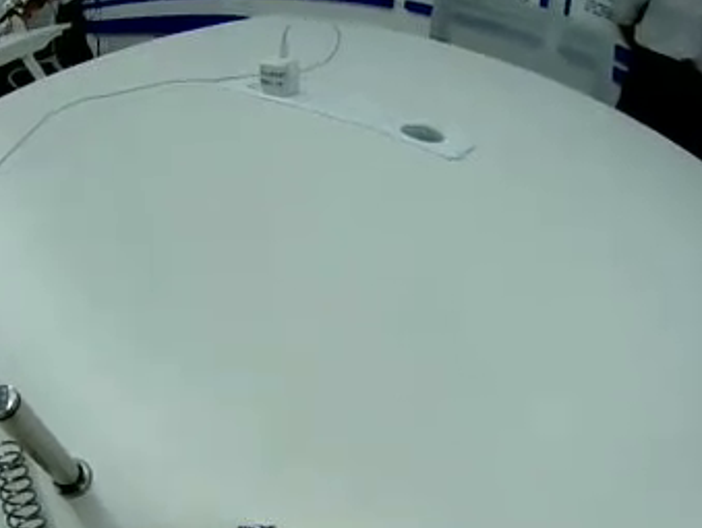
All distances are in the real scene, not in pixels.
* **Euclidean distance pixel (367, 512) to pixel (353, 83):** 48.7 cm
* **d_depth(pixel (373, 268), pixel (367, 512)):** 10.3 cm
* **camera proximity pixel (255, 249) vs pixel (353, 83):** pixel (255, 249)
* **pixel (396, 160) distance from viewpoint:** 34.9 cm
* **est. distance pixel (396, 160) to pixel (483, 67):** 51.2 cm
